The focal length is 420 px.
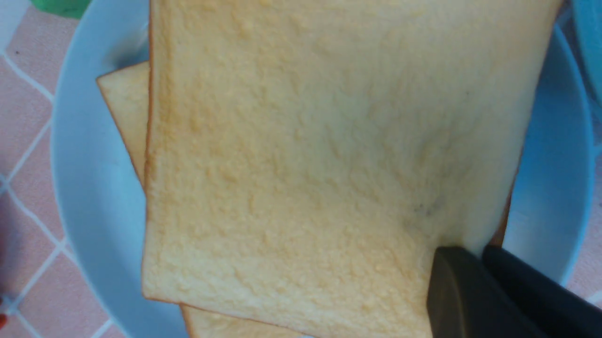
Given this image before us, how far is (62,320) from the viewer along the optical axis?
8.16 inches

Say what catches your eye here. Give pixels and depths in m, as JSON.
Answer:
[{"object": "top toast slice", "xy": [320, 164], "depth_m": 0.118}]

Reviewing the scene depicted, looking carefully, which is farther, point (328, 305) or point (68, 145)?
point (68, 145)

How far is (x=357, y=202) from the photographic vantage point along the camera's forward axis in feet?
0.38

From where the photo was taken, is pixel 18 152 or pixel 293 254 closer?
pixel 293 254

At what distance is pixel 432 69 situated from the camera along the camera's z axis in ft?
0.36

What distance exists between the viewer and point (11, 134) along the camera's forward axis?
207 millimetres

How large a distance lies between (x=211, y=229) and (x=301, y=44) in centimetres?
5.9

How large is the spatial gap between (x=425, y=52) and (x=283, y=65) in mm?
37

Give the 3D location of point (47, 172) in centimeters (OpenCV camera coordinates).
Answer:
(-12.3, -0.1, 20.5)

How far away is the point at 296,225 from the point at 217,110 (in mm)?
40

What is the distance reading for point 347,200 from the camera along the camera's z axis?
0.386 ft

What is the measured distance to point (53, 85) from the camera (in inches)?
7.91

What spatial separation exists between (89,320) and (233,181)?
0.13 metres

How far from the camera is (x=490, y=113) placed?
0.11 m

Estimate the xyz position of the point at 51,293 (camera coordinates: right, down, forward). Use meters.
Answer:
(-0.123, 0.058, 0.208)

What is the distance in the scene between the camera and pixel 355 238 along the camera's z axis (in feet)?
0.39
